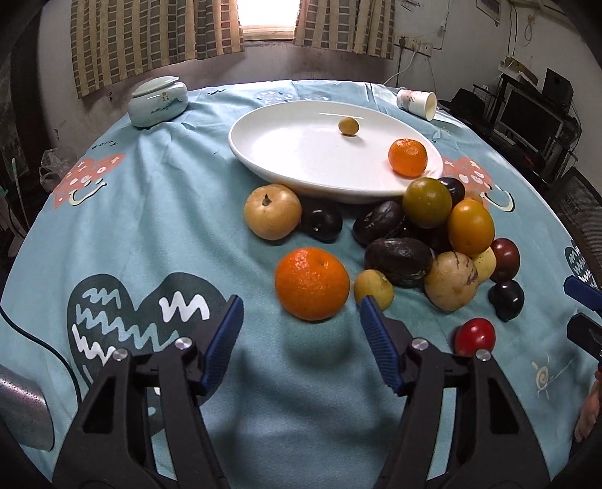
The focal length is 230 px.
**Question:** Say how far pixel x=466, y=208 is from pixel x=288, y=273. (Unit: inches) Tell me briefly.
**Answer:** Just about 5.0 in.

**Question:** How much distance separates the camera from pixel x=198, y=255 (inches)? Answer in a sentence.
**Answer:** Pixel x=198, y=255 sits about 6.4 in away.

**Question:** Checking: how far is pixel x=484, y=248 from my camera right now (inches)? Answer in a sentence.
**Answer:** The camera is 4.9 in from pixel x=484, y=248.

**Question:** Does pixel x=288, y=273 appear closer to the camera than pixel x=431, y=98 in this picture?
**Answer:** Yes

